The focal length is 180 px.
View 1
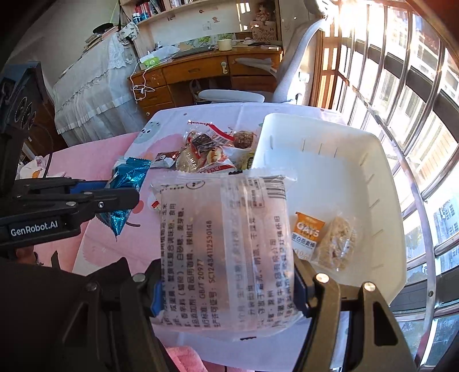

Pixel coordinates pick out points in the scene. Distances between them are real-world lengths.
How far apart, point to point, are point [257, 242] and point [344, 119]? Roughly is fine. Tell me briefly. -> The distance from point [257, 242] to point [344, 119] is 0.54 metres.
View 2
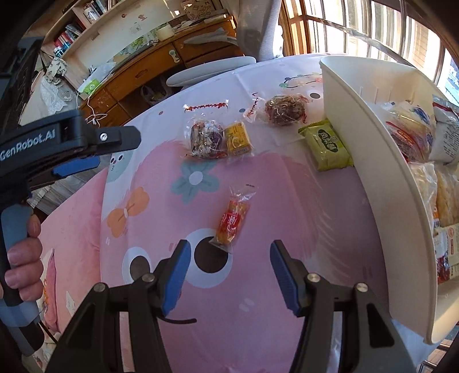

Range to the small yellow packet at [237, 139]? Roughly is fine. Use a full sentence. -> Along the camera's viewing axis, the small yellow packet at [237, 139] is 0.22 metres out.
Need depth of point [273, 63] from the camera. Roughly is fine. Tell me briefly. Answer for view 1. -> The distance from the camera to point [273, 63] is 0.81 metres.
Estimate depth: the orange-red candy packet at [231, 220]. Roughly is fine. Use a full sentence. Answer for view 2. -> The range from the camera to the orange-red candy packet at [231, 220] is 0.18 metres.
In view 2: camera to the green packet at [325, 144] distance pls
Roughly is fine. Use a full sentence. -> The image puts the green packet at [325, 144] at a depth of 0.18 metres.
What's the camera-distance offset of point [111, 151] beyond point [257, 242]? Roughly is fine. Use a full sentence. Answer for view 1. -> Point [111, 151] sits deeper in the scene than point [257, 242], by 0.63 metres.
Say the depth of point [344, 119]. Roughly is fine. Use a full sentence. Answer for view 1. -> As far as I can tell, point [344, 119] is 0.41 metres from the camera.
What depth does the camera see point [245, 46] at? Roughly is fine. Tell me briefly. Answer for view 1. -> Measured from the camera, point [245, 46] is 0.87 metres away.
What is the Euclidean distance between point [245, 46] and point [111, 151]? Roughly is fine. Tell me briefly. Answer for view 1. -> Straight-line distance, point [245, 46] to point [111, 151]: 1.08 metres.
